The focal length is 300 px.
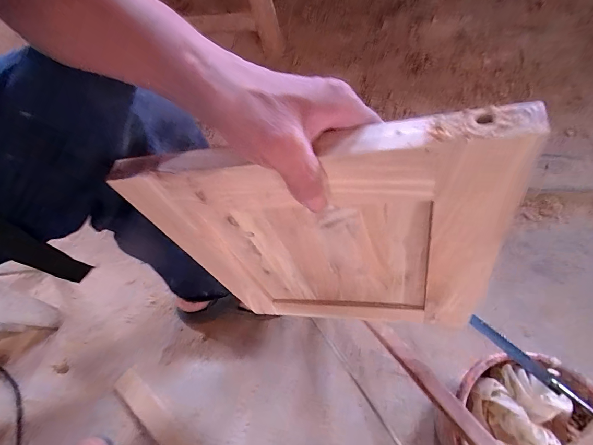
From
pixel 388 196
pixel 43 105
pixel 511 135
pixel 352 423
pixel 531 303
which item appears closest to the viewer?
pixel 511 135

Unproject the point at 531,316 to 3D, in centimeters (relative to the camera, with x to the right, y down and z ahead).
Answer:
(50.4, 20.2, 65.4)

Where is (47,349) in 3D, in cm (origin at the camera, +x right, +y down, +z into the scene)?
(-51.8, 26.4, 63.3)

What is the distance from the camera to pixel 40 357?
2.066ft

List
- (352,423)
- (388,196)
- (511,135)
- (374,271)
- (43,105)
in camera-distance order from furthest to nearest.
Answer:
1. (352,423)
2. (374,271)
3. (43,105)
4. (388,196)
5. (511,135)

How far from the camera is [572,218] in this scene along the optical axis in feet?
2.406

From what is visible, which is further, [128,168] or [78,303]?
[78,303]

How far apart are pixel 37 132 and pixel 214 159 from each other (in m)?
0.180

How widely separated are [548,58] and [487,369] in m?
1.148

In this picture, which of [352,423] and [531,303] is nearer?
[352,423]

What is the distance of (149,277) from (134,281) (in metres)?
0.035

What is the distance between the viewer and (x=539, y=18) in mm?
1083

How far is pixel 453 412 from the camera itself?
41.2cm

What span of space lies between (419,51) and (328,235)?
1.118m

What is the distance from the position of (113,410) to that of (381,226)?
2.145 feet

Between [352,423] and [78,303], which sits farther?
[78,303]

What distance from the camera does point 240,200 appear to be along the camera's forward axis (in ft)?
0.870

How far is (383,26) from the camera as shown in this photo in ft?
3.615

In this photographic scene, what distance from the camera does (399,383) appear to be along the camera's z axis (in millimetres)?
599

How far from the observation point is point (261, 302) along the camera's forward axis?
47.7 centimetres

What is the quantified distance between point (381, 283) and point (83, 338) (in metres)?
0.642

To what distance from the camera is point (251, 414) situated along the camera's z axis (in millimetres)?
587

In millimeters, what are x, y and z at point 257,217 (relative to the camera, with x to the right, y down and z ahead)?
(-38, -5, 295)
